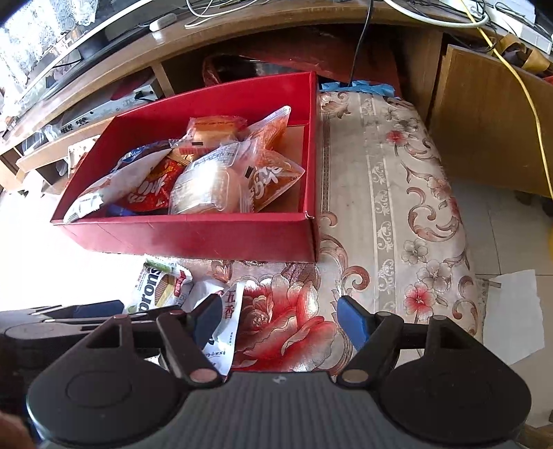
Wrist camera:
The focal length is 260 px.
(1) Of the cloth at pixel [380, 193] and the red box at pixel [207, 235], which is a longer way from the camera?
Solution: The cloth, it's more distant.
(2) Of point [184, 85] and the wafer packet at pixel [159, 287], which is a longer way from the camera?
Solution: Point [184, 85], it's more distant.
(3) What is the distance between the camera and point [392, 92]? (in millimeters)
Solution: Around 299 millimeters.
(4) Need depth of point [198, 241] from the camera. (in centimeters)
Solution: Roughly 18.9 centimeters.
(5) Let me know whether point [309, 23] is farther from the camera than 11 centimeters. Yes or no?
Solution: Yes
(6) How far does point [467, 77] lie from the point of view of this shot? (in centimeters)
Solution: Its depth is about 20.6 centimeters.
